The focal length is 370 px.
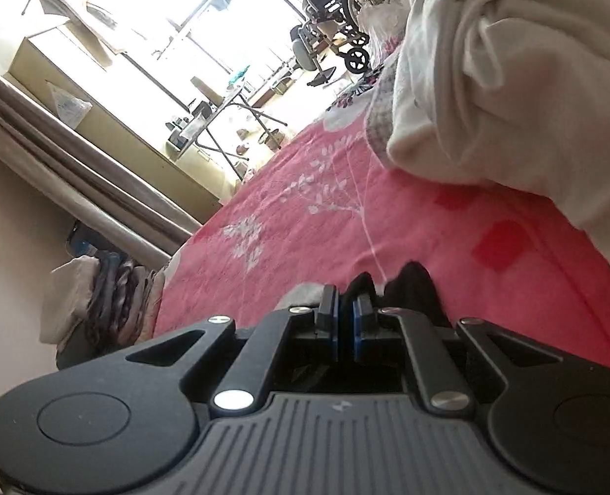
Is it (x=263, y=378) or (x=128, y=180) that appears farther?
(x=128, y=180)

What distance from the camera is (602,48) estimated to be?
0.352 ft

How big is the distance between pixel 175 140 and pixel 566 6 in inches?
86.31

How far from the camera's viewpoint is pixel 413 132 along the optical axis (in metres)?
0.280

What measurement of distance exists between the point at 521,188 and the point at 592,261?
76 mm

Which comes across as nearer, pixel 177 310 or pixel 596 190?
pixel 596 190

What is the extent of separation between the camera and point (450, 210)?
0.961 ft

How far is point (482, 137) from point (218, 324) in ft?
0.692

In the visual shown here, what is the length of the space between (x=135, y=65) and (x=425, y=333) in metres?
2.780

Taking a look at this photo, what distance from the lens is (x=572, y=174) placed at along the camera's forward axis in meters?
0.167

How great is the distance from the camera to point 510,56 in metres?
0.142

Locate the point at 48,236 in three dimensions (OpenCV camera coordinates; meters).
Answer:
(-1.268, -0.020, 1.495)

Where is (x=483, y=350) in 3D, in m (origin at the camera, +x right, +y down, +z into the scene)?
(0.037, 0.023, 0.070)

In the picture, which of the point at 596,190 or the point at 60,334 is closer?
the point at 596,190

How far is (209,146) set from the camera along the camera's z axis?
229.6 cm

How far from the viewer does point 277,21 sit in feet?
8.505

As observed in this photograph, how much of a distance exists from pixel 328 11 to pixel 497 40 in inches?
72.64

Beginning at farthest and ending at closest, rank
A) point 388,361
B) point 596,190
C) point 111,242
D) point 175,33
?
point 175,33 > point 111,242 > point 596,190 > point 388,361

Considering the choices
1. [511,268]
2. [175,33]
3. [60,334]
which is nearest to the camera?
[511,268]

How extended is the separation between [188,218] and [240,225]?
138.1 centimetres

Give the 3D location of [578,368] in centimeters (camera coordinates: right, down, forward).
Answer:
(5.5, 2.7, 5.7)

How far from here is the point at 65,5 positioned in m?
1.754

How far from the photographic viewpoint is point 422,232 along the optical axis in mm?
305
